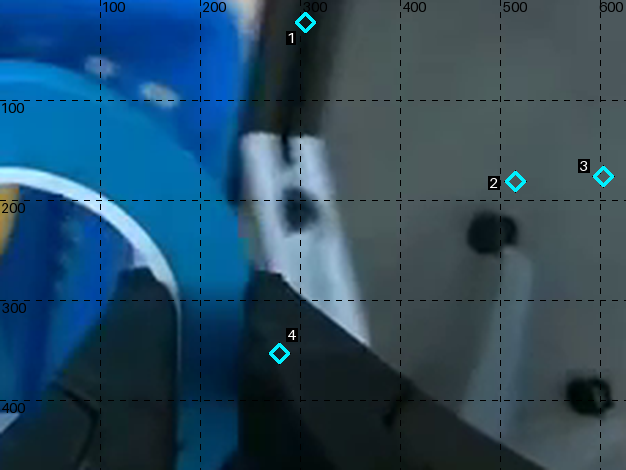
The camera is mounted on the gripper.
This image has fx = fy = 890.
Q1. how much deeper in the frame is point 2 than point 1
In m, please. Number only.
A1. 1.104

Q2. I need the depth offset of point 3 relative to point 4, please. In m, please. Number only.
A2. 1.304

